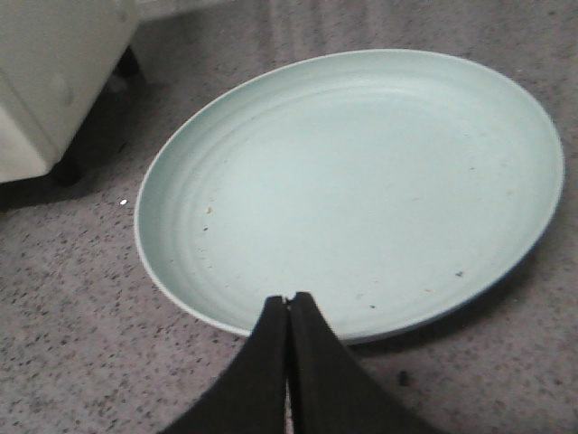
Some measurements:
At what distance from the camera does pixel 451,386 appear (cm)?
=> It's about 16.0 centimetres away.
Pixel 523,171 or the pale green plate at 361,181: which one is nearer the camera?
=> The closer one is pixel 523,171.
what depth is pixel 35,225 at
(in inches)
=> I'd say 11.0 inches.
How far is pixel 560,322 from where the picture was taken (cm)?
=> Roughly 16.7 centimetres from the viewpoint.
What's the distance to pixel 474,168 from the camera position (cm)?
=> Approximately 22.4 centimetres.
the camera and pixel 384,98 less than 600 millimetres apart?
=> yes
